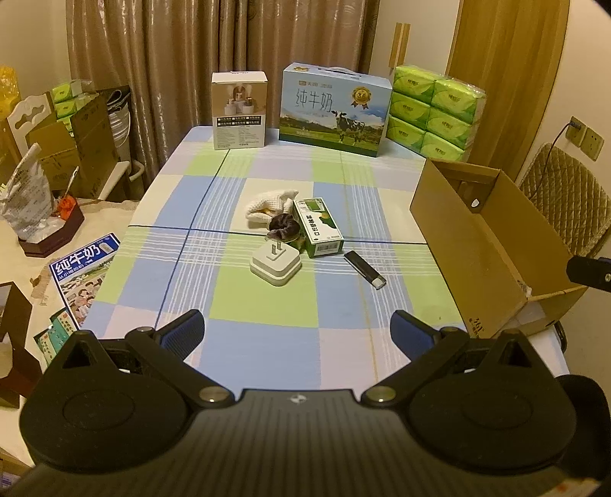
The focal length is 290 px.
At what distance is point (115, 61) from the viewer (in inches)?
45.38

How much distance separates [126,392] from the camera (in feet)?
0.17

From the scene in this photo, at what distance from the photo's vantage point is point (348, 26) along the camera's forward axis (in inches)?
46.16

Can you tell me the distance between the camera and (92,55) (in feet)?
3.60

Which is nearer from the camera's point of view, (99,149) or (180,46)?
(99,149)

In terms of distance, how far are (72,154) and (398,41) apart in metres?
1.37

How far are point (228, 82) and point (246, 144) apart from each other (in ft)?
0.56

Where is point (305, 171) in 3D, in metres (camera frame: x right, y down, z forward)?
(0.015, -0.166, 0.639)

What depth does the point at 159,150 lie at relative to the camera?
158.2cm

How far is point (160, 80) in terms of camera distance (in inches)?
50.05

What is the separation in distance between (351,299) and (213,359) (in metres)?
0.21

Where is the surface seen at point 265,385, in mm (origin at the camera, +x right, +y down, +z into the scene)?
(-38, 164, 301)

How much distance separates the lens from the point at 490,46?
56.5cm

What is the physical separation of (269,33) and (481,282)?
1.48 metres

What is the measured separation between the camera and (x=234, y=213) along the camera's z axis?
517mm

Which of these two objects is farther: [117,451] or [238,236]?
[238,236]

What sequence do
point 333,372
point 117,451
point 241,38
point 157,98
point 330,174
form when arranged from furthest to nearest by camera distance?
point 157,98 > point 241,38 > point 330,174 > point 333,372 > point 117,451

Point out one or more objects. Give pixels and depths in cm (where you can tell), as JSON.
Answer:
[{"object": "cream cloth", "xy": [269, 206], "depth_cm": 47.4}, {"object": "checked tablecloth", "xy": [267, 306], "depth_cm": 38.4}, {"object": "black lighter", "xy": [364, 270], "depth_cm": 43.7}, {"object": "green carton", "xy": [319, 226], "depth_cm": 46.3}, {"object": "dark hair tie", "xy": [280, 226]}, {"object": "white charger plug", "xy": [275, 264], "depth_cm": 40.6}]
